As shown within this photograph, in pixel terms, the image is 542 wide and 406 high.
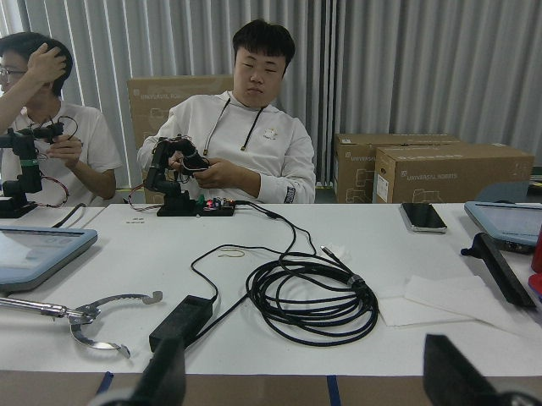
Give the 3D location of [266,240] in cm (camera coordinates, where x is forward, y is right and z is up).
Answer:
(87.4, -2.1, -9.0)

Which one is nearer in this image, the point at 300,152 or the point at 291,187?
the point at 291,187

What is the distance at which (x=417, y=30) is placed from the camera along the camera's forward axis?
9.468 feet

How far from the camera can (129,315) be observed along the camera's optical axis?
635 mm

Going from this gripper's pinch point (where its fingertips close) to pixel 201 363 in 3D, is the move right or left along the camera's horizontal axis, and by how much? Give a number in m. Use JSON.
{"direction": "left", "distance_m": 0.112}

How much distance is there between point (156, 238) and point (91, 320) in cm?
30.2

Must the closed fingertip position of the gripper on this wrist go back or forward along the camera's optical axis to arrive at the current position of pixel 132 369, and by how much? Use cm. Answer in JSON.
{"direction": "forward", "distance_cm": 36.9}

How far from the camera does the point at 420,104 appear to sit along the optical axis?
10.092 ft

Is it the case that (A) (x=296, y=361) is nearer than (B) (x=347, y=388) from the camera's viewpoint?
No

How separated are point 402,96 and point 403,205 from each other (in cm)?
228.9

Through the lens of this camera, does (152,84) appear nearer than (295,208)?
No

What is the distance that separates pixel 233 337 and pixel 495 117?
3.226 metres

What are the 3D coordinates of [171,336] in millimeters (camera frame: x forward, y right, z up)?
(544, -145, -189)

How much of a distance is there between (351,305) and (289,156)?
2.614 ft

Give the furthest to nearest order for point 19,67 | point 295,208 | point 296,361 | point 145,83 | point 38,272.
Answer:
point 145,83 > point 19,67 > point 295,208 > point 38,272 > point 296,361

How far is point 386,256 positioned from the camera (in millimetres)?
801

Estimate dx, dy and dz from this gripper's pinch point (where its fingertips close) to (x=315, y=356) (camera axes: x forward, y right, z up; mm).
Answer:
(388, 45, -159)

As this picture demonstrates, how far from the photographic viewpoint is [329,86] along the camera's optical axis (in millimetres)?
2981

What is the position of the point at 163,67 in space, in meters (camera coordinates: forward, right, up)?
(2.943, -0.847, 1.004)

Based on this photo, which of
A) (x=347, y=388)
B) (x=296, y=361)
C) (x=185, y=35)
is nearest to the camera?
(x=347, y=388)

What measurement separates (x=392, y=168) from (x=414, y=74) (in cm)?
100.1

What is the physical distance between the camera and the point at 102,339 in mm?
582

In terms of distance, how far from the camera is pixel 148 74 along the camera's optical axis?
9.716ft

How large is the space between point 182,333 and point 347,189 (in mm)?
2437

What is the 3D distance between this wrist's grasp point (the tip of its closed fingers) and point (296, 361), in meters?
0.414

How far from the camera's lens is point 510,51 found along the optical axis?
292.6 centimetres

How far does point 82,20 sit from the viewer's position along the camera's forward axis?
2.845m
